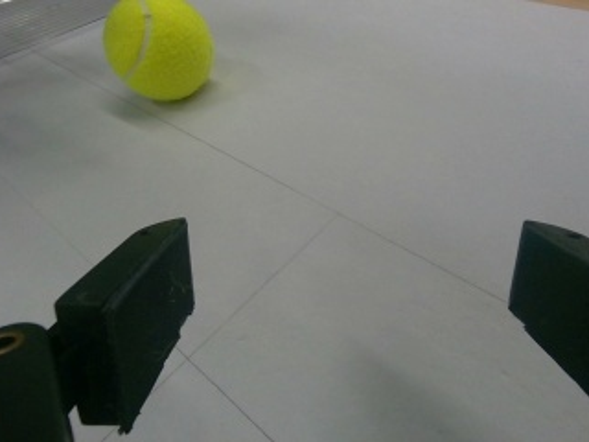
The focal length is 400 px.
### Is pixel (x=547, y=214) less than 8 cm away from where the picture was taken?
nope

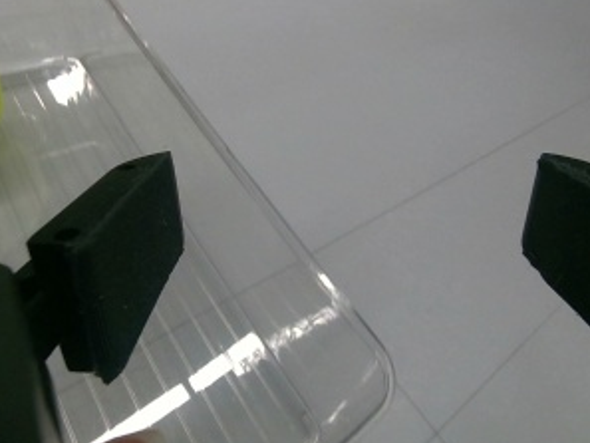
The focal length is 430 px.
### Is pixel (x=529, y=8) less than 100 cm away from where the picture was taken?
yep

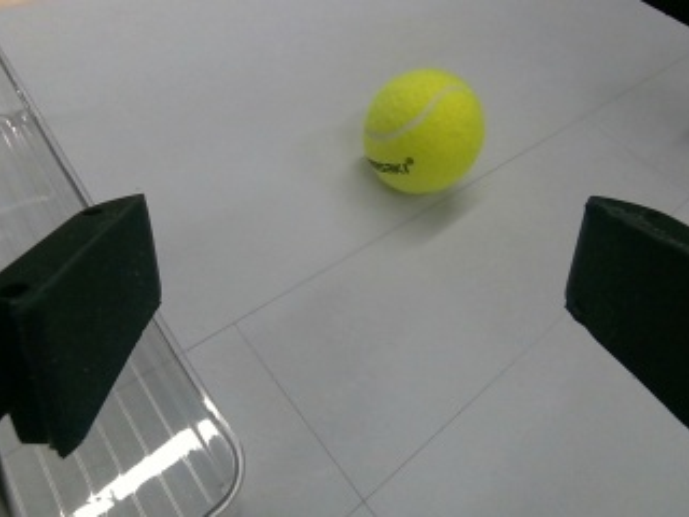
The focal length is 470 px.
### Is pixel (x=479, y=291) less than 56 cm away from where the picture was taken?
yep

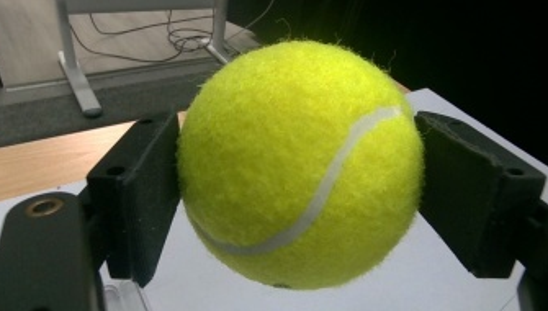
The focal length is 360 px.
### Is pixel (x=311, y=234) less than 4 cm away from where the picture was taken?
nope

